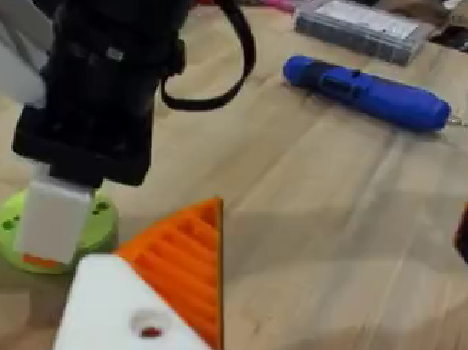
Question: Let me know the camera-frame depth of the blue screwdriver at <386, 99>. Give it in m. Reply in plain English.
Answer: The estimated depth of the blue screwdriver at <386, 99> from the camera is 0.603 m.

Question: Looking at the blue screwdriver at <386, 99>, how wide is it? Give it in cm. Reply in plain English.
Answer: In reality, the blue screwdriver at <386, 99> is 4.5 cm wide.

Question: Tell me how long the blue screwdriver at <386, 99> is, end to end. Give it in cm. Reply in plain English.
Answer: The longest visible dimension of the blue screwdriver at <386, 99> is 23.1 cm.

